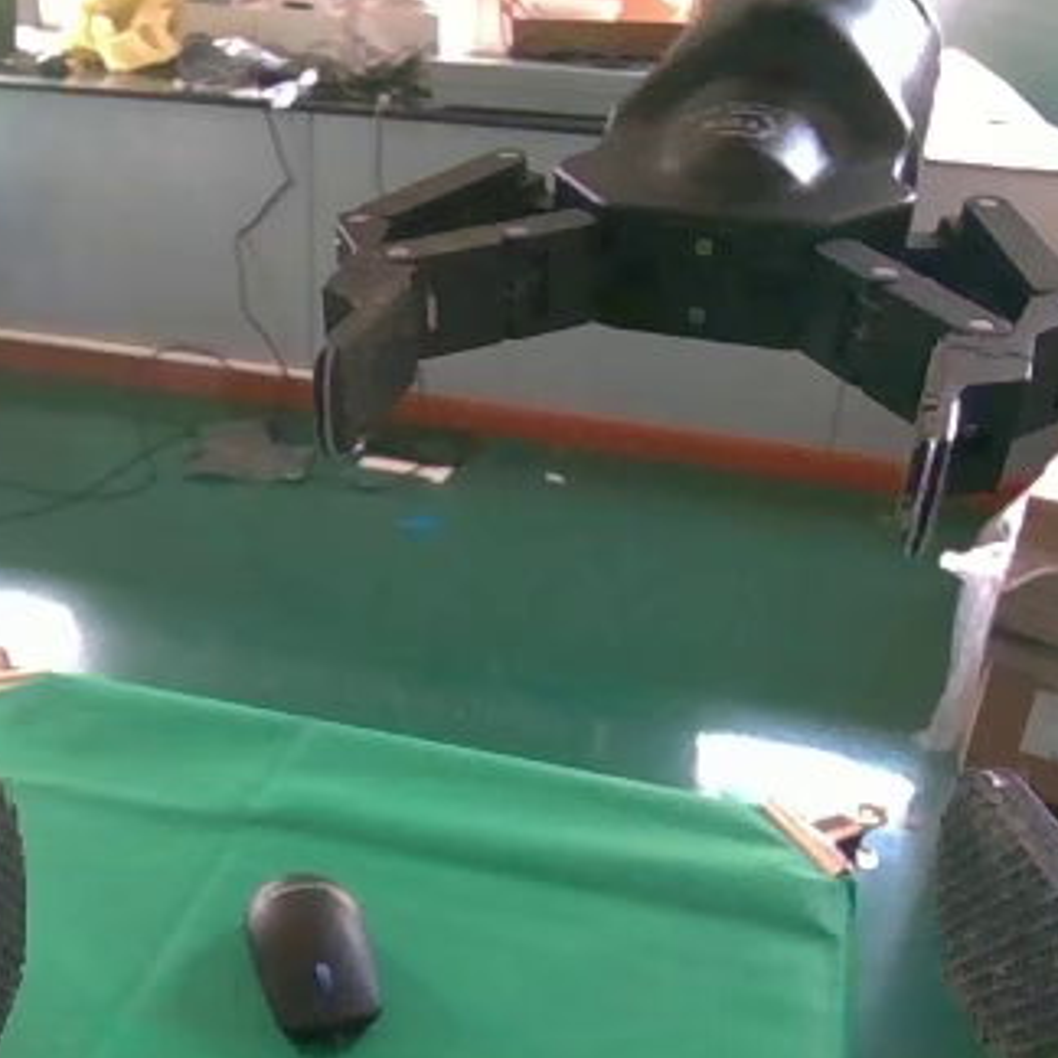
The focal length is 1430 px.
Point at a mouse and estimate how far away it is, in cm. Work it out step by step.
Location: (308, 938)
Opposite edges: (294, 877), (334, 1038)
Size in pixels = √((334 − 294)² + (1038 − 877)²) = 166 px
True size ≈ 8.4 cm
Distance = focal length × true size ÷ size in pixels = 1430 × 8.4 ÷ 166 = 72.4 cm
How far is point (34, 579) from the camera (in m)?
2.75
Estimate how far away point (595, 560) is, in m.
2.90
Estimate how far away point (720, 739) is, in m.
2.37
